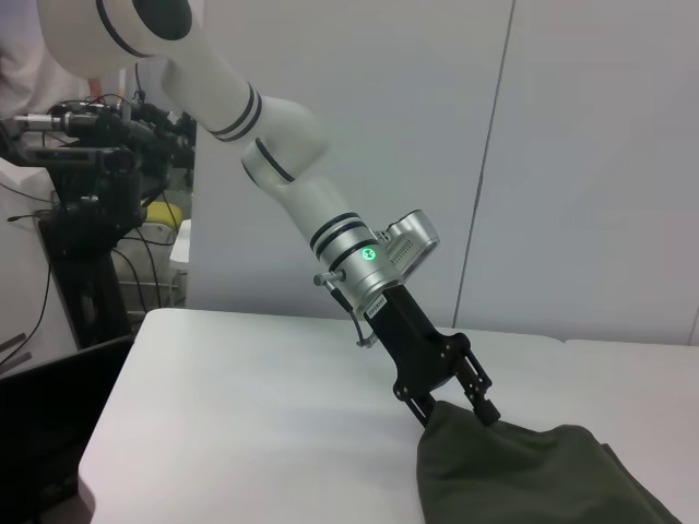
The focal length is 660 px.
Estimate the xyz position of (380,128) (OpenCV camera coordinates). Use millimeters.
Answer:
(34, -186, 907)

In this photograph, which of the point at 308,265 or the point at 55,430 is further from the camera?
the point at 308,265

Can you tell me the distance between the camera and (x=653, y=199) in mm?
979

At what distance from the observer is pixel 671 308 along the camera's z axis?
1.04m

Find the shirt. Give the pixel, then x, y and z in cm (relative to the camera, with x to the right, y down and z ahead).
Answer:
(524, 475), at (15.2, 19.0, 60.0)

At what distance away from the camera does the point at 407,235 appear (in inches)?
24.99

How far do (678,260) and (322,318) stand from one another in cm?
54.7

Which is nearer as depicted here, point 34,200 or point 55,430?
point 55,430

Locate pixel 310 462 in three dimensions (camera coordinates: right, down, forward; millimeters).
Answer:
(-41, 178, 594)

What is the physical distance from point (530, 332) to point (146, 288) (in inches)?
62.68

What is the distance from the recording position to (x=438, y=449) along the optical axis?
2.031 feet

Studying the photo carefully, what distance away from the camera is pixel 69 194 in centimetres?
164.8

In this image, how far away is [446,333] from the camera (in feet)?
3.17

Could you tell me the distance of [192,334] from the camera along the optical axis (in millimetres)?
843

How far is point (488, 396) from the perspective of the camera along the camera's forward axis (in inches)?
30.13

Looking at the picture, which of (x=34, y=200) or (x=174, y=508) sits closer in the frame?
(x=174, y=508)

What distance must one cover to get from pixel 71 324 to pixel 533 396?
152.5cm

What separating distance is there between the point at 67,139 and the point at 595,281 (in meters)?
1.25
